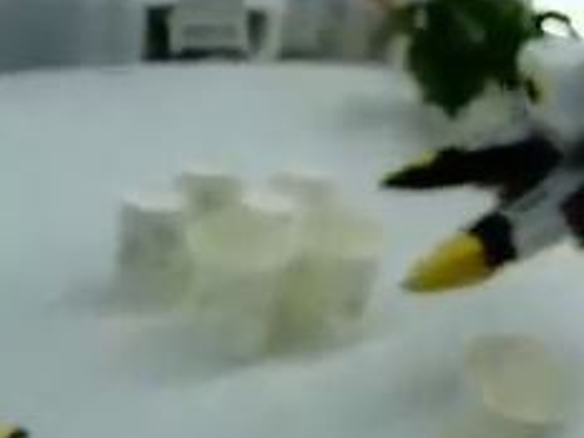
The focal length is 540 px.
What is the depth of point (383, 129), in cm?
94.1
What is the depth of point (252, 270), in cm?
32.5
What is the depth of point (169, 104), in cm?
90.1
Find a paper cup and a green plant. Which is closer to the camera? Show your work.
Paper cup: pixel (343, 240), depth ≈ 37.5 cm
Green plant: pixel (466, 33), depth ≈ 79.8 cm
Comparison: 37.5 < 79.8
Answer: paper cup
